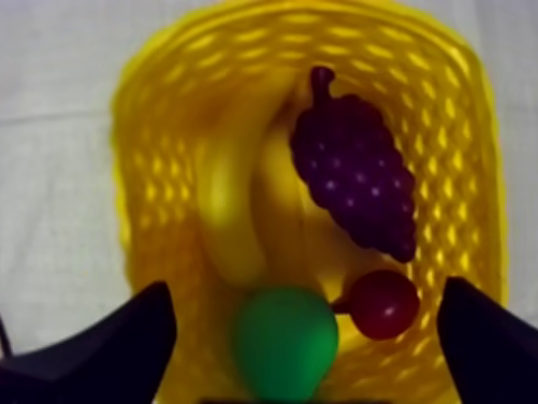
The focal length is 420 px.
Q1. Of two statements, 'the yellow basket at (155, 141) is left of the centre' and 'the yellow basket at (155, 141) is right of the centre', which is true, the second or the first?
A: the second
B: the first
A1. B

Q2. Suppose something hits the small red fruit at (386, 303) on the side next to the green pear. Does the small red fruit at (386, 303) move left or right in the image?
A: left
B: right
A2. B

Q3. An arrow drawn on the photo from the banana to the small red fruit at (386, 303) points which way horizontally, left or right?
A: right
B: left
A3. A

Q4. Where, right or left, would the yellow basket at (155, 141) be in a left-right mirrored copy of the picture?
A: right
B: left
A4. A

